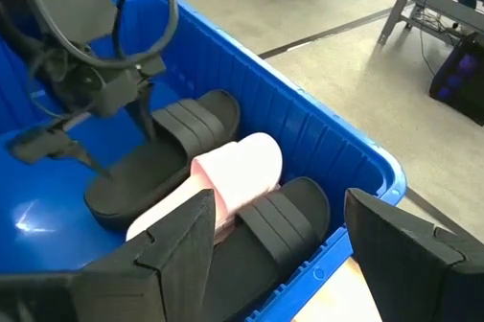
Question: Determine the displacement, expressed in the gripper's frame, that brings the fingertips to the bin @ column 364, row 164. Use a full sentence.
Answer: The gripper should go 12.3 centimeters to the right, 10.3 centimeters down and 27.1 centimeters forward.

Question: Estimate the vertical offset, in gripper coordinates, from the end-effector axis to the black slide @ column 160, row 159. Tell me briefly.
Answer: Move 11.9 centimeters down.

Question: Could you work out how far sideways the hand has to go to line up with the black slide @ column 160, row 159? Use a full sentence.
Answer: The left/right gap between the gripper fingers and the black slide @ column 160, row 159 measures 15.4 centimeters to the left.

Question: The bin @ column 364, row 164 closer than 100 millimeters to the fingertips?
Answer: No

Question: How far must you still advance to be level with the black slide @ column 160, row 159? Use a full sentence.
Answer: To be level with the black slide @ column 160, row 159, the gripper must still advance 32.4 centimeters.

